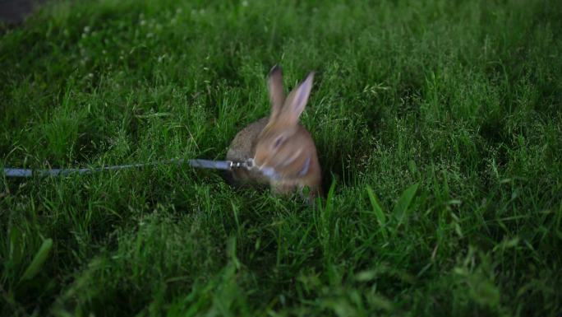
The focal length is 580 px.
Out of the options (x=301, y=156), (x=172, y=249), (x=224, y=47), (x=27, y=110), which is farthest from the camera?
(x=224, y=47)

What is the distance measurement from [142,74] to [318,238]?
2079 mm

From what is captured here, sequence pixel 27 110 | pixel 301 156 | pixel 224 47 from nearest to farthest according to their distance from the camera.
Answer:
pixel 301 156 < pixel 27 110 < pixel 224 47

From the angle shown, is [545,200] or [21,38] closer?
[545,200]

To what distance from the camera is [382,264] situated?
2.04 meters

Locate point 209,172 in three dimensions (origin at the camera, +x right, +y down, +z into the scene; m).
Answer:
(-0.34, 0.07, 2.73)

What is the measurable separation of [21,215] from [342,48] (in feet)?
7.73

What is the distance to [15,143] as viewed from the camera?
2.97 metres

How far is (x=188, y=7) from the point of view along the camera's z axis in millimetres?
4840

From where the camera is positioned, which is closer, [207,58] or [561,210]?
[561,210]

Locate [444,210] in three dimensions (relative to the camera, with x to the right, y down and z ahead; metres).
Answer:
(0.61, 0.19, 2.18)

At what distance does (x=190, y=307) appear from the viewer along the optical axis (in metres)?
1.86

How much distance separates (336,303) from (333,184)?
84 centimetres

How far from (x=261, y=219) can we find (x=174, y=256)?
511 millimetres

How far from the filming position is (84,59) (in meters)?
3.97

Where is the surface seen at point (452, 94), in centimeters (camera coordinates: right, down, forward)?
(96, -36, 327)

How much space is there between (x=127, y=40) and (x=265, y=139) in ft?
7.61

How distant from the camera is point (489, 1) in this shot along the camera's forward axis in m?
4.75

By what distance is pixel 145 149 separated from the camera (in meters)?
2.76

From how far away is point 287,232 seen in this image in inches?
91.5

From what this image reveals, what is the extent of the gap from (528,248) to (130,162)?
174 cm

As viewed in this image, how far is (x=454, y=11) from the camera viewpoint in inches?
180

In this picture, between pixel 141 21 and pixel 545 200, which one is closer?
pixel 545 200
